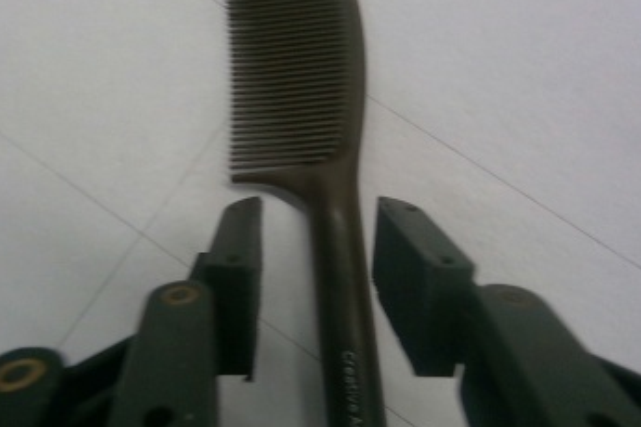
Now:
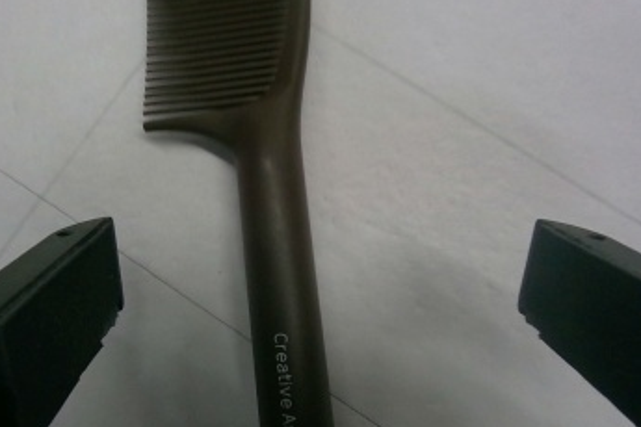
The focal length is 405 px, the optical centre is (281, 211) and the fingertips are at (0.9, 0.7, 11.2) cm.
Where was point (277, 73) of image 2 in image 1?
[341, 138]
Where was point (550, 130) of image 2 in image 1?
[562, 187]
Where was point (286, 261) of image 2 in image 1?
[351, 294]
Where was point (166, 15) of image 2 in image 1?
[248, 86]
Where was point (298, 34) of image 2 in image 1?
[357, 106]
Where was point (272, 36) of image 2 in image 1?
[336, 107]
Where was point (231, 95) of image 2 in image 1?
[303, 155]
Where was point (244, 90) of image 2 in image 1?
[313, 151]
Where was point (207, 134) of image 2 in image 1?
[282, 186]
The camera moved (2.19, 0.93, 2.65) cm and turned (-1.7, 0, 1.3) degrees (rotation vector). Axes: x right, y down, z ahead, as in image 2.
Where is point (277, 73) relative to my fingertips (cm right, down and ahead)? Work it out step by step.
In image 1: (341, 138)
Lens distortion: small
Corrected for the turn = (341, 138) rotated by (1.7, 0, -1.3) degrees = (340, 124)
Shift in x = 340 − 277 = 63 px
Pixels from centre = 340 − 281 = 59 px
Depth = (focal length × move right − pixels from centre × move ahead) / shift = (405 × 2.19 − 59 × 2.65) / 63 = (886.95 − 156.35) / 63 = 730.6 / 63 = 11.6 cm
Right of the camera = (x − centre x) × depth / focal length = (277 − 281) × 11.6 / 405 = -0.1 cm
Down from the camera = (y − centre y) × depth / focal length = (73 − 211) × 11.6 / 405 = -4.0 cm
Offset = (right, down, depth) − fingertips = (-0.1, -4.0, 11.6) − (0.9, 0.7, 11.2) = (-1.0, -4.7, 0.4) cm
If I closed now, would that point be between the fingertips? no
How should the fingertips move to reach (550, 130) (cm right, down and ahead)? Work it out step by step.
In image 1: (562, 187)
Lens distortion: small
Corrected for the turn = (562, 187) rotated by (1.7, 0, -1.3) degrees = (562, 169)
Shift in y = 169 − 130 = 39 px
Pixels from centre = 169 − 211 = -42 px
Depth = (focal length × move down − pixels from centre × move ahead) / shift = (405 × 0.93 − (-42) × 2.65) / 39 = (376.65 − (-111.3)) / 39 = 487.95 / 39 = 12.5 cm
Right of the camera = (x − centre x) × depth / focal length = (550 − 281) × 12.5 / 405 = 8.3 cm
Down from the camera = (y − centre y) × depth / focal length = (130 − 211) × 12.5 / 405 = -2.5 cm
Offset = (right, down, depth) − fingertips = (8.3, -2.5, 12.5) − (0.9, 0.7, 11.2) = (7.4, -3.2, 1.3) cm
If I closed now, would that point be between the fingertips? no
